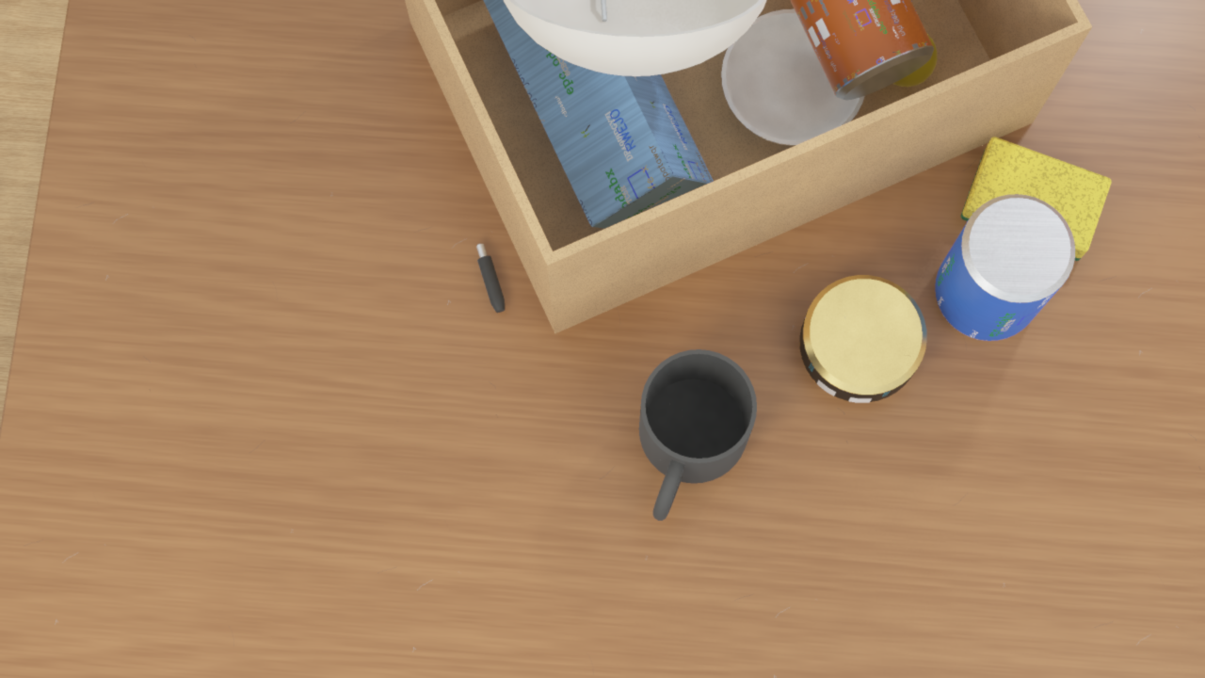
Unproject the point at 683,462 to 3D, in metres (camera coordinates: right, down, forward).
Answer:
(0.053, 0.081, 1.205)

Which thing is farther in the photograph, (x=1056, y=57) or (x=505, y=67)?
(x=505, y=67)

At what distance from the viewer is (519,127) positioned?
1.335 meters

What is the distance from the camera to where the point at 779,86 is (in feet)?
4.390

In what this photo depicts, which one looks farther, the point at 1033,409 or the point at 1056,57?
the point at 1033,409

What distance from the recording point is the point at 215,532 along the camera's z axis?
126.7 centimetres

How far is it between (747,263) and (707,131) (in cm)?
10.2

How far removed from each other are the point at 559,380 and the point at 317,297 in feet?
0.599

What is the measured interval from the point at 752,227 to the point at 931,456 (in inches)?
7.94

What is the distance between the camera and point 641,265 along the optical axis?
4.038ft

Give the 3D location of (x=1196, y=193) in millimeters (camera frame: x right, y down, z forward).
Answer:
(427, -104, 1324)

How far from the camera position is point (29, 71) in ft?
7.699

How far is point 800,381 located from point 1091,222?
0.232m

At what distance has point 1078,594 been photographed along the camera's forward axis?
1254mm

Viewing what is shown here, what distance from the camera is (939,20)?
1.355 m

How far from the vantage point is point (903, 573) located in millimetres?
1258
